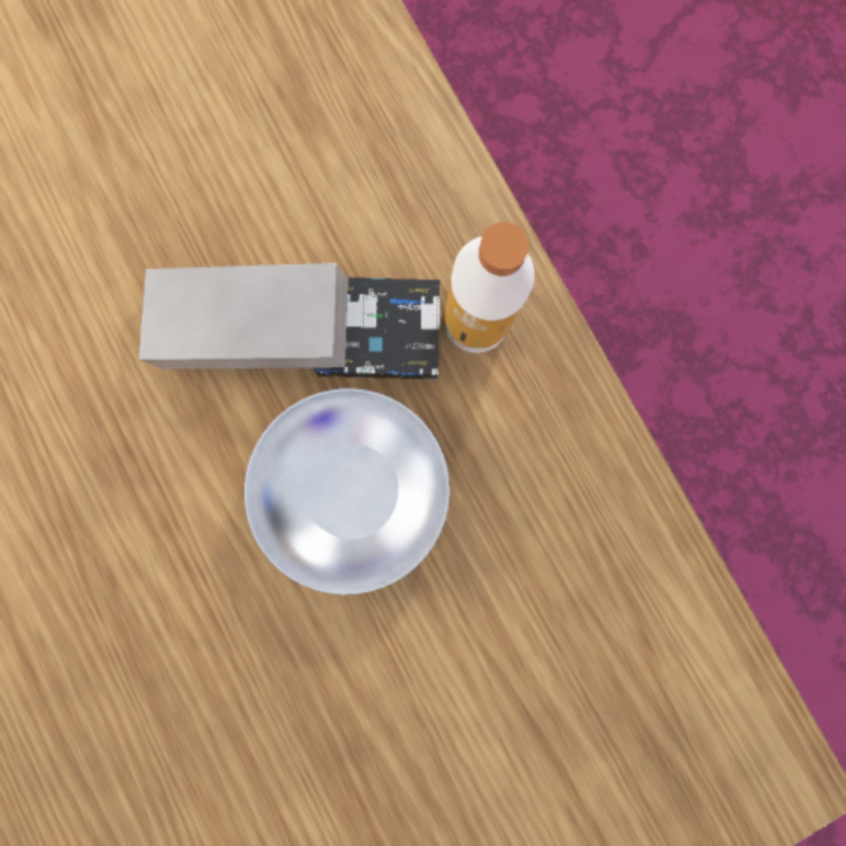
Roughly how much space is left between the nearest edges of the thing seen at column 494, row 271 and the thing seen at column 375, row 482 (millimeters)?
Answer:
73 millimetres
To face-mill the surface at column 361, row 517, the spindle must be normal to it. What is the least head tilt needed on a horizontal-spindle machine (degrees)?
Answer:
90 degrees
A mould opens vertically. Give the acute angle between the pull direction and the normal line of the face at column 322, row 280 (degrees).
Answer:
10 degrees
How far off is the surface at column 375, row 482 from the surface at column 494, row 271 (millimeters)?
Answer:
212 millimetres
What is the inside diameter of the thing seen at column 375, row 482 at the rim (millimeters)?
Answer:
152 millimetres
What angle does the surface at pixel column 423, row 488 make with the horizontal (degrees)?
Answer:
34 degrees
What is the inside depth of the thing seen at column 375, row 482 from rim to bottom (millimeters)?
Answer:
39 millimetres
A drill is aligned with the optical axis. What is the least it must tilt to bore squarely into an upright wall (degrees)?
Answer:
83 degrees
